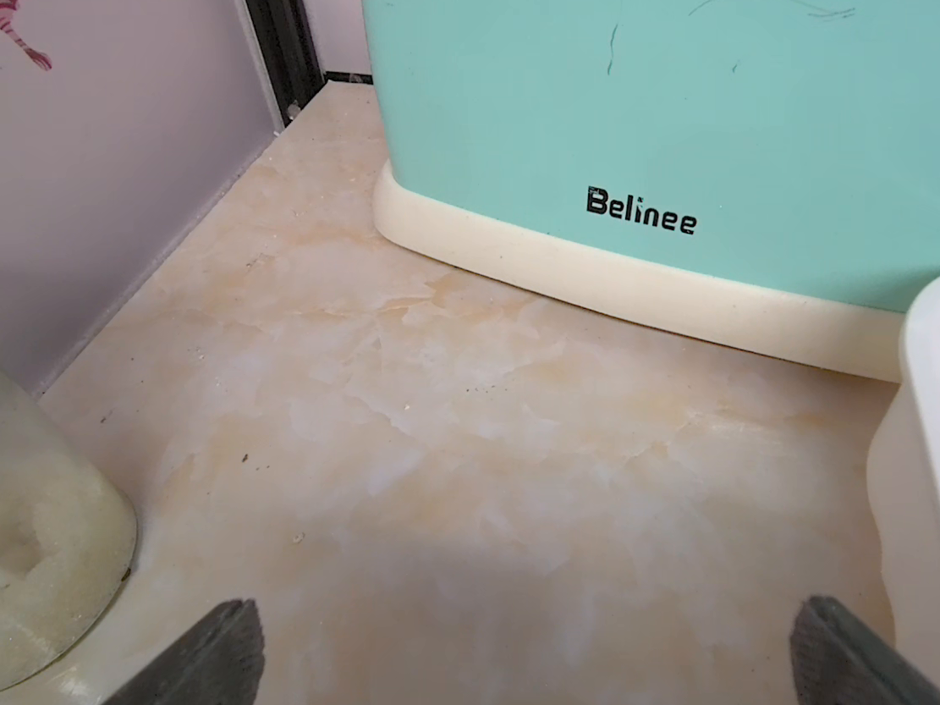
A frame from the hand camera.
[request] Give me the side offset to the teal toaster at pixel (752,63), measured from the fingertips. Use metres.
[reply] Right: 0.069m
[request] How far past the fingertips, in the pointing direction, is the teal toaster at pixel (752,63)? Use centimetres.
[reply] 11.9cm
